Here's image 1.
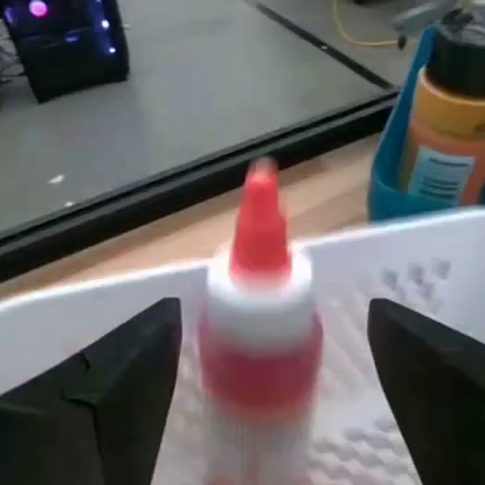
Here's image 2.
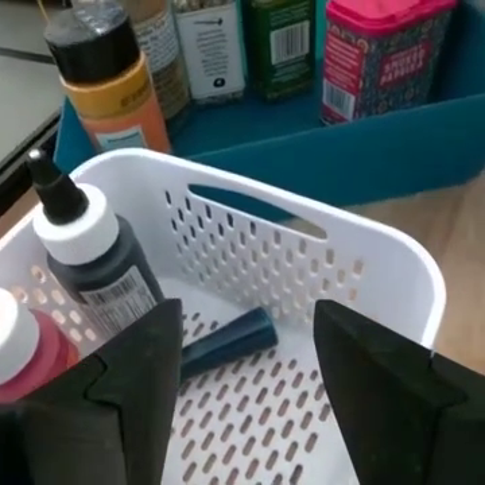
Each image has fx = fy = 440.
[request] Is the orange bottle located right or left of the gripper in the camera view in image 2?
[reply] left
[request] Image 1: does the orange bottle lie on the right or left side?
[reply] right
